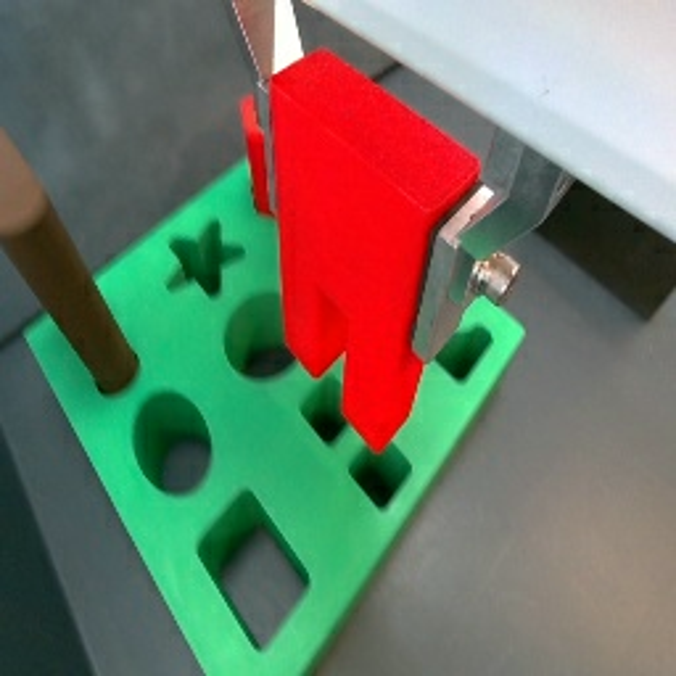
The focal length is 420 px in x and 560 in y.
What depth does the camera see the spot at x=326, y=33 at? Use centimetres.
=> 43.1 centimetres.
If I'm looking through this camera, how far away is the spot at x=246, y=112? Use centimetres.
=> 27.6 centimetres.
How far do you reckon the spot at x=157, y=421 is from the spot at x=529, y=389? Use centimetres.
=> 26.0 centimetres.
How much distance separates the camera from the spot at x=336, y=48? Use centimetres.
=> 43.9 centimetres.
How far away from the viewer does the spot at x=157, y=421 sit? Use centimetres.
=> 26.0 centimetres.
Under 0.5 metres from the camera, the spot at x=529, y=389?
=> Yes.
